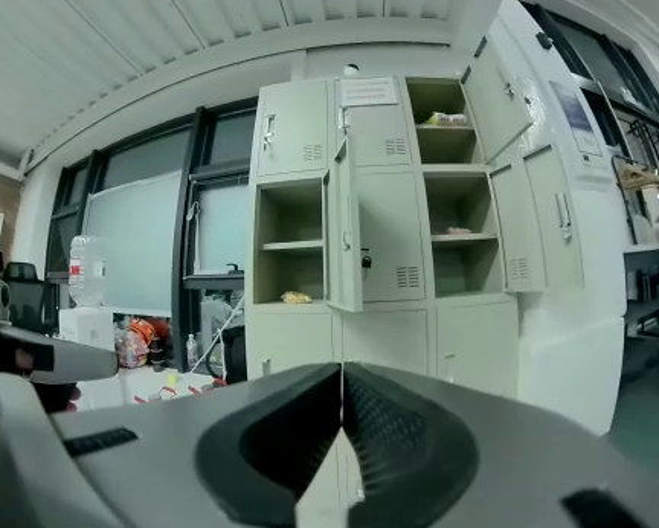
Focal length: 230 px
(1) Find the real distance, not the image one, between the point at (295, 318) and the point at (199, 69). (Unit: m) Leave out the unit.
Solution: 2.11
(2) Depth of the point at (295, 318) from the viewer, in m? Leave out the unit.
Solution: 0.72
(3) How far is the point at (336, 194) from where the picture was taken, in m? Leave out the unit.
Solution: 0.62
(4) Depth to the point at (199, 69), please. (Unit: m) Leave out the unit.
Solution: 1.37
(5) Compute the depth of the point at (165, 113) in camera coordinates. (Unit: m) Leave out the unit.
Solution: 1.68
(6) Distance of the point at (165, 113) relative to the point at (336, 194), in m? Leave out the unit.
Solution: 2.29
